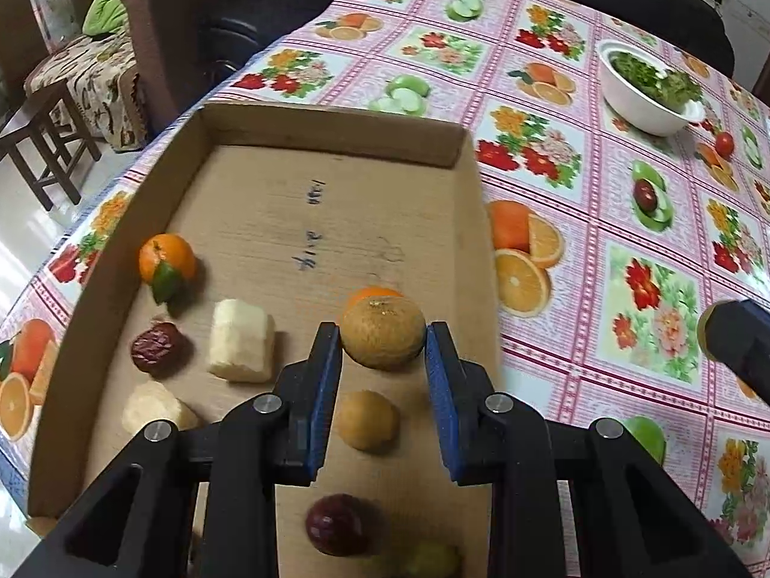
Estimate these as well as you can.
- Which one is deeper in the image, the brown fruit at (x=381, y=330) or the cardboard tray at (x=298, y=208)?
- the cardboard tray
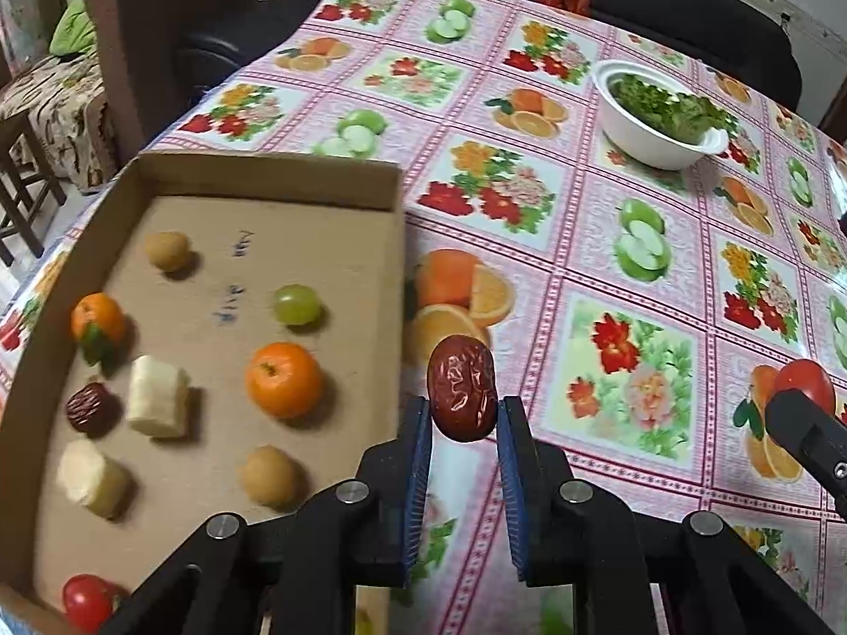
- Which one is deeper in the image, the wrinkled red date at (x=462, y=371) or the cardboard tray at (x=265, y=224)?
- the cardboard tray
